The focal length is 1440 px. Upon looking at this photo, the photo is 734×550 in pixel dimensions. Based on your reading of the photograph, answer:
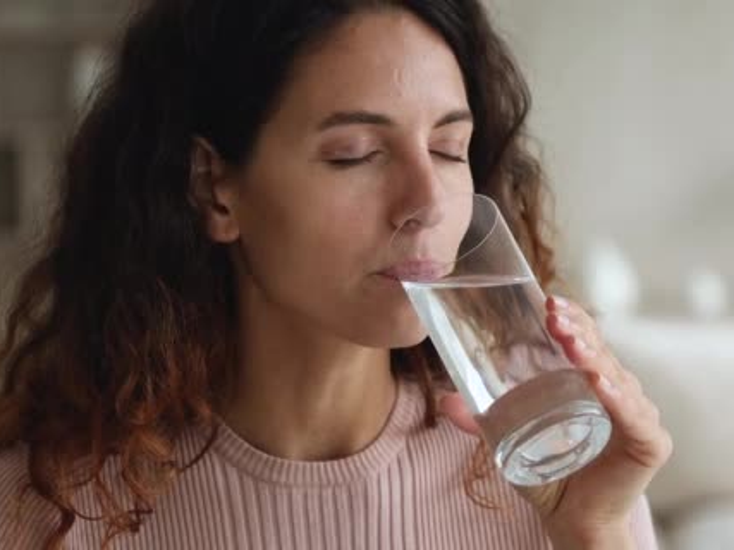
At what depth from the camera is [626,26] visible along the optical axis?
4.94 meters

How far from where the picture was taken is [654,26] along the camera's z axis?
16.2 feet

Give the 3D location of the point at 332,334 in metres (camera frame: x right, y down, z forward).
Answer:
(-0.03, 0.05, 1.28)

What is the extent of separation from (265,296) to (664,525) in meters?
1.99

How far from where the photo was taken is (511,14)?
4.89 m

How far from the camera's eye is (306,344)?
4.32 feet

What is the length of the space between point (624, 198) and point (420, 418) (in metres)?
3.76

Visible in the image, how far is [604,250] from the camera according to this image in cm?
476

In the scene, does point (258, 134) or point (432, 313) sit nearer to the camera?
point (432, 313)

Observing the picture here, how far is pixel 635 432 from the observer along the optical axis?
1110 millimetres

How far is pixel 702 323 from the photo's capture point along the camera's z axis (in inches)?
131

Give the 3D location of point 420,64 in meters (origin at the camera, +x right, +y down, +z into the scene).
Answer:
(0.04, -0.17, 1.19)

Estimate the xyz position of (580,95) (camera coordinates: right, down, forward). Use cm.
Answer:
(74, -62, 499)

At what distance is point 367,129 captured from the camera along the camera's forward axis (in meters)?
1.16

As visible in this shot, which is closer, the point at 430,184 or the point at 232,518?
the point at 430,184

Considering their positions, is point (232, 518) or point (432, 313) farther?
point (232, 518)

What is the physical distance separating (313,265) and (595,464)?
0.29 meters

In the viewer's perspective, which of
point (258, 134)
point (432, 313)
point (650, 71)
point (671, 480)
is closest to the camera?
point (432, 313)

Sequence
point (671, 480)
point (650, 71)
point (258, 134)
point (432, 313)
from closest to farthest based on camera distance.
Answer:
1. point (432, 313)
2. point (258, 134)
3. point (671, 480)
4. point (650, 71)

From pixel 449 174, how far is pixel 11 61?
4.74 m

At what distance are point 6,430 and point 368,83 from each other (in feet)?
1.58

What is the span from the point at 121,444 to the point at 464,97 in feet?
1.44

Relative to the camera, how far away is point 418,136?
1.16 meters
